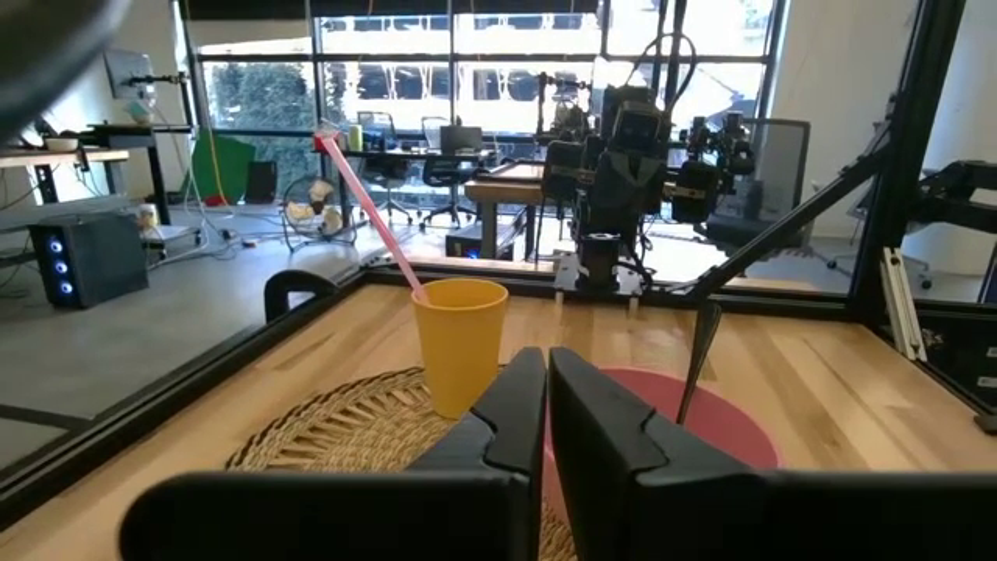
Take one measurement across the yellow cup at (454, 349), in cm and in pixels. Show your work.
Actual size ≈ 6.2 cm
Edge pixels: (422, 349), (499, 349)
Size in the image = 499 - 422 = 77 px
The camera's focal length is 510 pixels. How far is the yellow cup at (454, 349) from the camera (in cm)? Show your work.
Depth = focal length · actual size / size in the image = 510 · 6.2 / 77 = 41.1 cm
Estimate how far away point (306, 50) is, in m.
4.45
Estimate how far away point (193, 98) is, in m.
4.54
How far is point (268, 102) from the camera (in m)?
4.59
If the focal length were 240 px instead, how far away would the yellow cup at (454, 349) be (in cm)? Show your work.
Depth = focal length · actual size / size in the image = 240 · 6.2 / 77 = 19.3 cm
